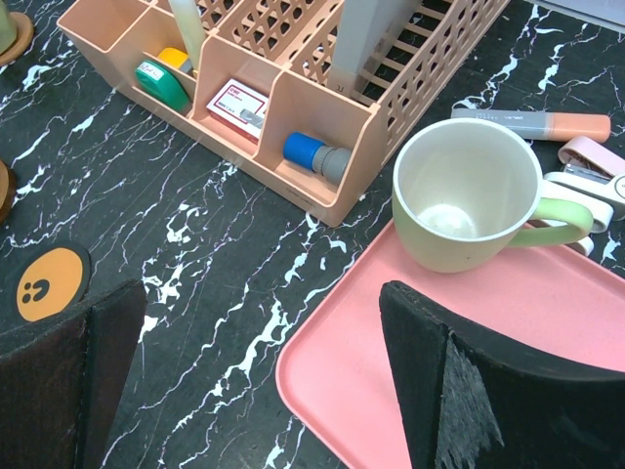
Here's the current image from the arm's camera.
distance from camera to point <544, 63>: 15.5 inches
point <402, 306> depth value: 4.9 inches
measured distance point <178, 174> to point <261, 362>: 8.0 inches
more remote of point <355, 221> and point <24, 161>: Point <24, 161>
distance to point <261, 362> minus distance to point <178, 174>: -3.1 inches
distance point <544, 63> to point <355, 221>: 8.9 inches
